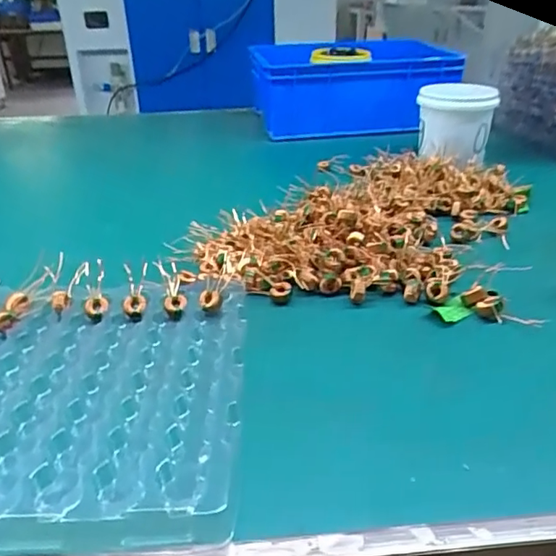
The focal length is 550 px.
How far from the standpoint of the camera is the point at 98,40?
2338 millimetres

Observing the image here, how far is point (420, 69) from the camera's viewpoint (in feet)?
3.40

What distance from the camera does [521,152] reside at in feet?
3.71

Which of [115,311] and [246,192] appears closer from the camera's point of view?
[115,311]

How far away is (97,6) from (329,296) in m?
2.18

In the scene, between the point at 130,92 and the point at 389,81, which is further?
the point at 130,92

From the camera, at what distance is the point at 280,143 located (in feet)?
3.60

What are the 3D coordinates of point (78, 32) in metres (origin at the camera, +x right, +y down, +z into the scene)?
(-0.861, -1.057, 2.384)

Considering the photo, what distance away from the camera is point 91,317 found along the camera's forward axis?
51.5 centimetres

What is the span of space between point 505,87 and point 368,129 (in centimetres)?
25.6

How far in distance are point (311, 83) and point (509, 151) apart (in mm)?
430

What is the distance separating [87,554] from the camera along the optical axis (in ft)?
0.97

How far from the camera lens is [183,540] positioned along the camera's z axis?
30.0 centimetres

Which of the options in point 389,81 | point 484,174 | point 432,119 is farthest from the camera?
point 389,81

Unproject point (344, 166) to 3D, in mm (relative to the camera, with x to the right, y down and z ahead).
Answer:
(109, -180, 897)

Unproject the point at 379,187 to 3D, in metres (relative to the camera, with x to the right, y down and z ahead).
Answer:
(0.131, -0.116, 0.712)

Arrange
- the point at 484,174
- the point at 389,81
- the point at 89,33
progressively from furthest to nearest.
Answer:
the point at 89,33
the point at 389,81
the point at 484,174

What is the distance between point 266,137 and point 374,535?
3.105ft

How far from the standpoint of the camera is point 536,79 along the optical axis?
99.1 cm

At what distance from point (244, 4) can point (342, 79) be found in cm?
103.0

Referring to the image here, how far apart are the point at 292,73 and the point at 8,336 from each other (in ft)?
2.40

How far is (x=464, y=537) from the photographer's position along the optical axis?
301 millimetres

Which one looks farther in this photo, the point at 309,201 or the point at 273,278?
the point at 309,201
